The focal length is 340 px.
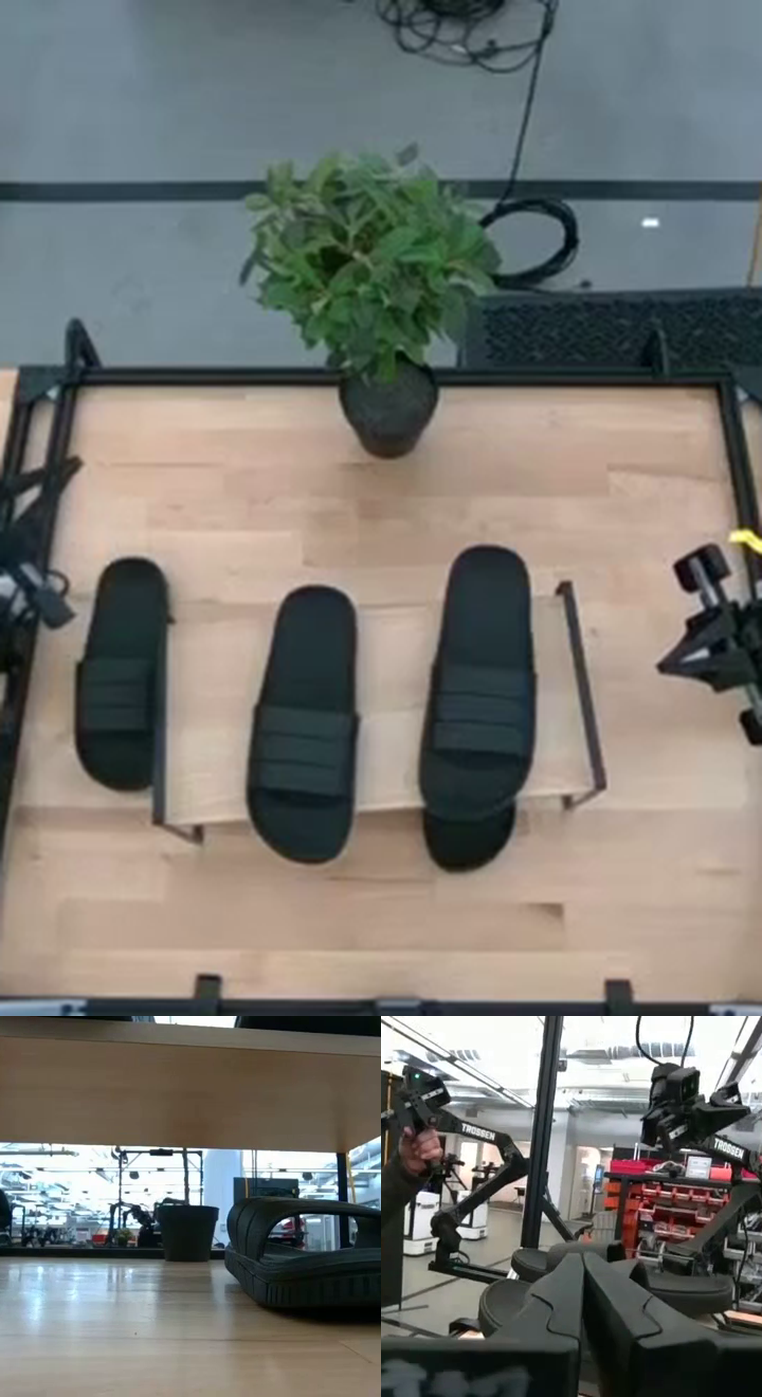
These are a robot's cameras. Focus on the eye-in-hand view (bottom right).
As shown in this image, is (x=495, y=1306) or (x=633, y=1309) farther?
(x=495, y=1306)

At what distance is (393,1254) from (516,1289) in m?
2.496

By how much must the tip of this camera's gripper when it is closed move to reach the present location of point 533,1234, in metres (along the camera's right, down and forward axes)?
(-0.096, 0.048, 0.699)

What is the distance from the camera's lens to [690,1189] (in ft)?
7.383

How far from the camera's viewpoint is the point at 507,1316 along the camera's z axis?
0.249 m

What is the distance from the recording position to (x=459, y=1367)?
1.34 inches

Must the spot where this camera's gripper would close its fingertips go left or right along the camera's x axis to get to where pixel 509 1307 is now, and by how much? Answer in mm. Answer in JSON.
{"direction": "left", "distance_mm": 51}

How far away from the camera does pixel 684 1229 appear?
2.314 m

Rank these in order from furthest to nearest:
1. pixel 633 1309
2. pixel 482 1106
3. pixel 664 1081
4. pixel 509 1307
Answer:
pixel 482 1106 → pixel 664 1081 → pixel 509 1307 → pixel 633 1309

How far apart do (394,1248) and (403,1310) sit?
1.585 ft

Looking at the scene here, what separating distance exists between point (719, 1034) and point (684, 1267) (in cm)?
335.0

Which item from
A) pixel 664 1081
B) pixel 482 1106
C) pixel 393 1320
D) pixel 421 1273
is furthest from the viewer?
pixel 482 1106

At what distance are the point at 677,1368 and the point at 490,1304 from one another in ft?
0.798

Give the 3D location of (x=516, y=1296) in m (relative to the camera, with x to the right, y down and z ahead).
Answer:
(-0.047, 0.076, 0.284)

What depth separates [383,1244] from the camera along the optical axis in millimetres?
2358

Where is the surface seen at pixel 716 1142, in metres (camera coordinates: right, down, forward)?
(0.311, -0.138, 0.758)

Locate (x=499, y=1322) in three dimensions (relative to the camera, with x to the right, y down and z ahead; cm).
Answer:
(-5.2, 8.3, 24.0)

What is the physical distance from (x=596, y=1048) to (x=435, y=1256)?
127.36 inches

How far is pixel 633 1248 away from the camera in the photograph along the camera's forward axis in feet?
8.213

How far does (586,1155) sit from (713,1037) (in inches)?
85.27

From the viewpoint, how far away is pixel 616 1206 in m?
2.697

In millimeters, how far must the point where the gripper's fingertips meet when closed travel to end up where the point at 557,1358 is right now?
75

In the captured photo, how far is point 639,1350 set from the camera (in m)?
0.057

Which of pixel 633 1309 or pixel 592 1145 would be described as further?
pixel 592 1145

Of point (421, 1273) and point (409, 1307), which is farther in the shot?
point (421, 1273)

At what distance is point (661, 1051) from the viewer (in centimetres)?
342.8

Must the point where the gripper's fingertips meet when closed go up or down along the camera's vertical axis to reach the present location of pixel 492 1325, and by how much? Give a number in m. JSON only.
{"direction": "down", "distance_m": 0.066}
